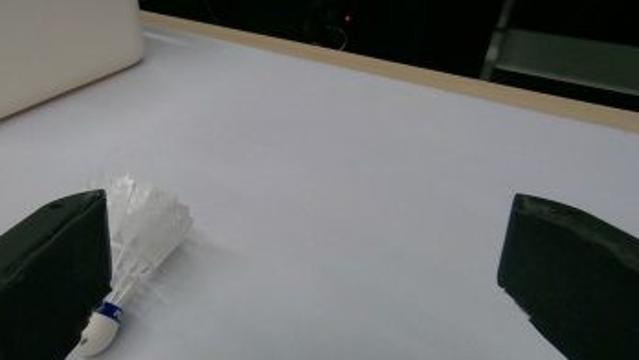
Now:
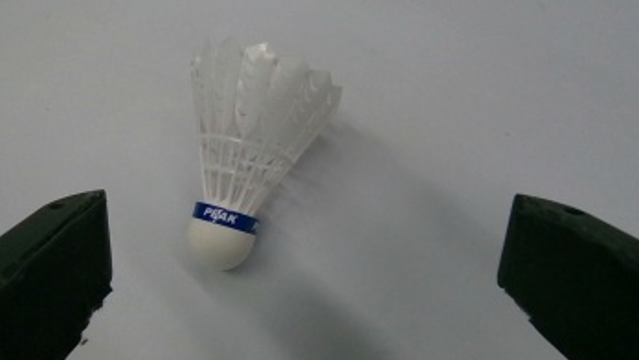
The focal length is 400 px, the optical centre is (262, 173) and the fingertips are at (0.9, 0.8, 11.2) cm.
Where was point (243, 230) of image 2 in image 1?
[108, 315]
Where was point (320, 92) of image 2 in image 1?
[169, 208]
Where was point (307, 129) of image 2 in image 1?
[161, 235]
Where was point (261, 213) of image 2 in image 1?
[131, 313]
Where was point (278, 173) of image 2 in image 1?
[143, 273]
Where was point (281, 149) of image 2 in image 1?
[144, 253]
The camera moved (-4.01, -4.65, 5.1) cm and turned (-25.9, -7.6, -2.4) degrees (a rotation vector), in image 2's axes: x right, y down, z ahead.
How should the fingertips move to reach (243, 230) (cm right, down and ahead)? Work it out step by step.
Same point in image 1: (108, 315)
Lens distortion: small
Corrected for the turn = (108, 315) rotated by (25.9, 7.6, 2.4) degrees = (171, 122)
Parallax in y = 122 - 230 = -108 px
Pixels from centre = 122 - 173 = -51 px
Depth = (focal length * move down - pixels from centre * move ahead) / parallax = (400 * (-4.65) - (-51) * 5.1) / (-108) = (-1860 - (-260.1)) / (-108) = -1599.9 / (-108) = 14.8 cm
Right of the camera = (x - centre x) * depth / focal length = (243 - 262) * 14.8 / 400 = -0.7 cm
Down from the camera = (y - centre y) * depth / focal length = (230 - 173) * 14.8 / 400 = 2.1 cm
Offset = (right, down, depth) - fingertips = (-0.7, 2.1, 14.8) - (0.9, 0.8, 11.2) = (-1.6, 1.3, 3.6) cm
Is that point where the fingertips would close? no
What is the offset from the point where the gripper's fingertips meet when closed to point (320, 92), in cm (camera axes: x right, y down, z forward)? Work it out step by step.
Same point in image 1: (169, 208)
Lens distortion: small
Corrected for the turn = (169, 208) rotated by (25.9, 7.6, 2.4) degrees = (223, 18)
Parallax in x = 223 - 320 = -97 px
Pixels from centre = 223 - 262 = -39 px
Depth = (focal length * move right - pixels from centre * move ahead) / parallax = (400 * (-4.01) - (-39) * 5.1) / (-97) = (-1604 - (-198.9)) / (-97) = -1405.1 / (-97) = 14.5 cm
Right of the camera = (x - centre x) * depth / focal length = (320 - 262) * 14.5 / 400 = 2.1 cm
Down from the camera = (y - centre y) * depth / focal length = (92 - 173) * 14.5 / 400 = -2.9 cm
Offset = (right, down, depth) - fingertips = (2.1, -2.9, 14.5) - (0.9, 0.8, 11.2) = (1.2, -3.7, 3.3) cm
Is that point where the fingertips would close? no
